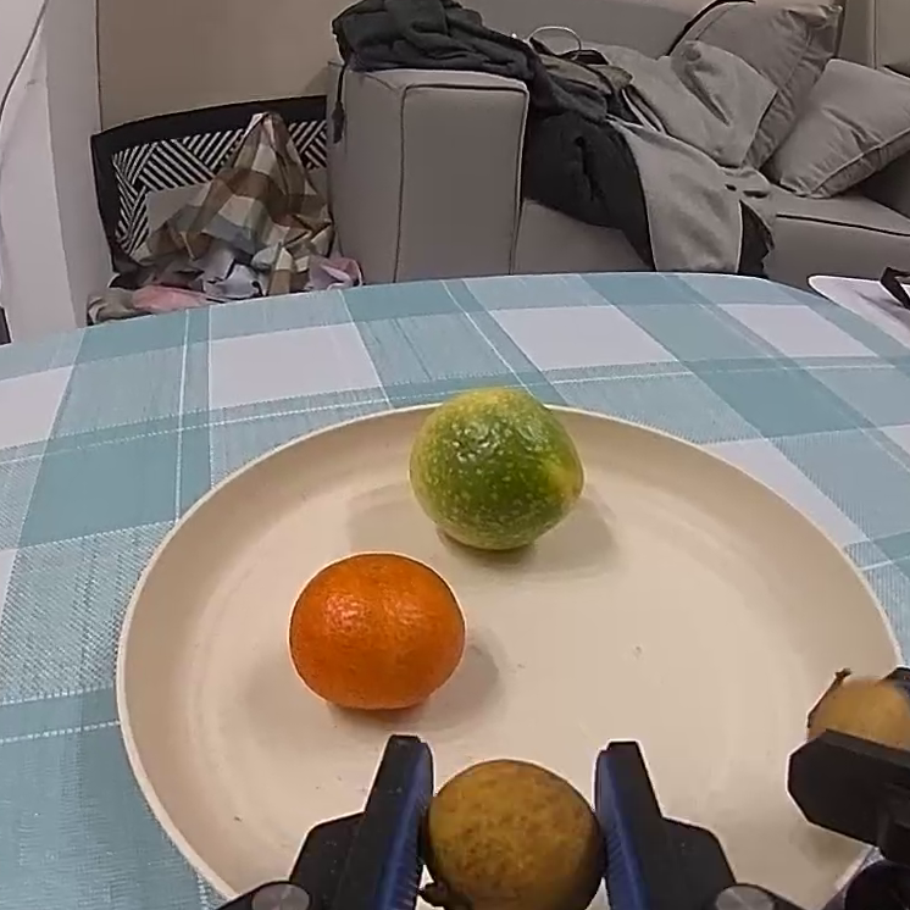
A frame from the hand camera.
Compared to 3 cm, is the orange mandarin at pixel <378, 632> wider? Yes
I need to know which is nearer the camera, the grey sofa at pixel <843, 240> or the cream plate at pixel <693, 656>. Should be the cream plate.
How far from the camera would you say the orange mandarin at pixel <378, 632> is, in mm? I'd estimate 176 mm.
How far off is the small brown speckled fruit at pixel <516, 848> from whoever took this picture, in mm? Close to 96 mm.
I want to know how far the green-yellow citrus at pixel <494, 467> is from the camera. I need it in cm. The camera is 22.7 cm from the green-yellow citrus at pixel <494, 467>.
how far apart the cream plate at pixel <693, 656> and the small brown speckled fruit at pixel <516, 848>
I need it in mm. Somewhere around 136 mm.
